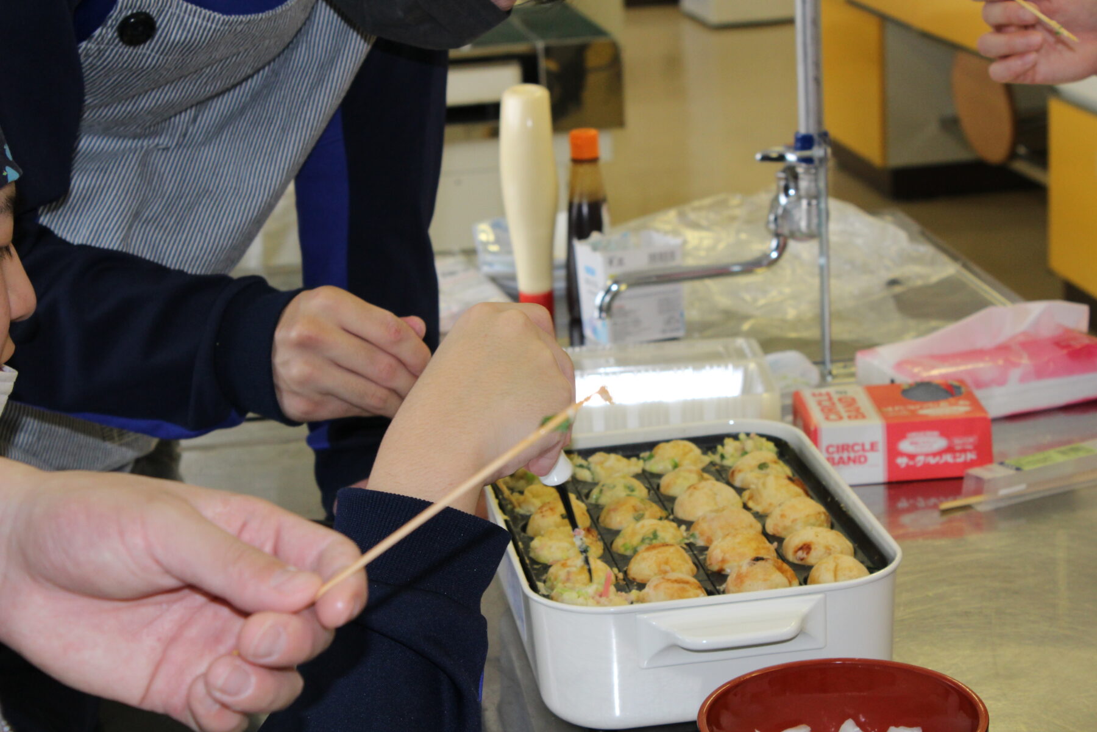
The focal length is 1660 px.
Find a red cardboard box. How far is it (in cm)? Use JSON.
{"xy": [898, 429], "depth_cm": 114.6}
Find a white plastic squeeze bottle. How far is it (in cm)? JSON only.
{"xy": [528, 186], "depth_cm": 142.2}
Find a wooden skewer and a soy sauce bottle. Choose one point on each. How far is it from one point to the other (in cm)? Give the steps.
Wooden skewer: at (461, 490), depth ≈ 79.9 cm
Soy sauce bottle: at (582, 215), depth ≈ 149.3 cm
Difference in the image plane ≈ 20.8 cm
Depth difference = 149.3 - 79.9 = 69.4 cm
Straight-line distance = sqrt(difference in the image plane^2 + depth difference^2) = sqrt(20.8^2 + 69.4^2) = 72.4 cm
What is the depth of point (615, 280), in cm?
137.0
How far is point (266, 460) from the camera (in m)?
1.31
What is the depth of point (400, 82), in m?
1.28
